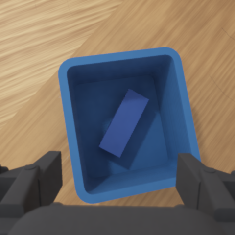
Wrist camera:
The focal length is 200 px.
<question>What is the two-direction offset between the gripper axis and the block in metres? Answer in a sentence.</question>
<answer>To line the gripper up with the block, it should move 0.004 m to the right and 0.005 m up.</answer>
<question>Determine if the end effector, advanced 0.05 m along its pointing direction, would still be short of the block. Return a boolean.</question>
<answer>true</answer>
